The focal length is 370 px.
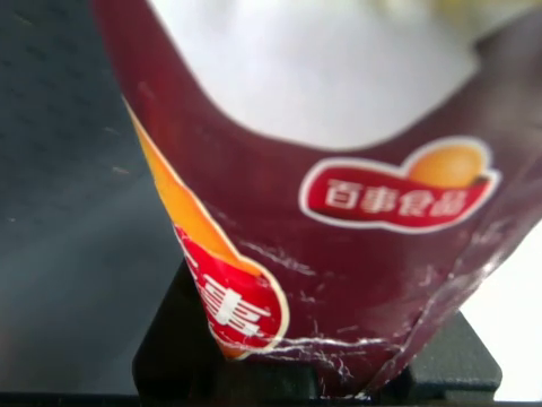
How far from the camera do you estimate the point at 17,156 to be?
0.296 meters

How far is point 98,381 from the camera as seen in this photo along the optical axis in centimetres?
26.0

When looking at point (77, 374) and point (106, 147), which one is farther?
point (106, 147)

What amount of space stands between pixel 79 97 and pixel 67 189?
0.088 metres

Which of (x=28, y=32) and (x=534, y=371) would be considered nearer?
(x=28, y=32)

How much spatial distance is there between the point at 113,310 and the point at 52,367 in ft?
0.189

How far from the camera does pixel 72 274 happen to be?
0.316 meters

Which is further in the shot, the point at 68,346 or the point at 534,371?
the point at 534,371

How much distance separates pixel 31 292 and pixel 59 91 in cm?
16.6

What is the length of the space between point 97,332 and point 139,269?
0.066 meters

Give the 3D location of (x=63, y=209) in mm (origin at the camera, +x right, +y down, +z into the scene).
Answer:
(-200, 6, 354)

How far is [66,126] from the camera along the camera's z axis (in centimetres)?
32.0

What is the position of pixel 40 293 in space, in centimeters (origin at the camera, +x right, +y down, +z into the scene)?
(-18.9, 7.4, 29.8)

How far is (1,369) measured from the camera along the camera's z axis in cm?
25.3

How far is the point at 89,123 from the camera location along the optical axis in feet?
1.110

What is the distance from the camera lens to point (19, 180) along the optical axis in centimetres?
30.6

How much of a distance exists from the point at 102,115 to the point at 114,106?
15 mm

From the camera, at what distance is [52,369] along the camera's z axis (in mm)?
260

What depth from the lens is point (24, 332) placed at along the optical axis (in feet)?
0.897

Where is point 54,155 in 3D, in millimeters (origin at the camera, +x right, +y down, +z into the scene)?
(-190, -42, 322)

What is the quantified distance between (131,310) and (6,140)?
166mm
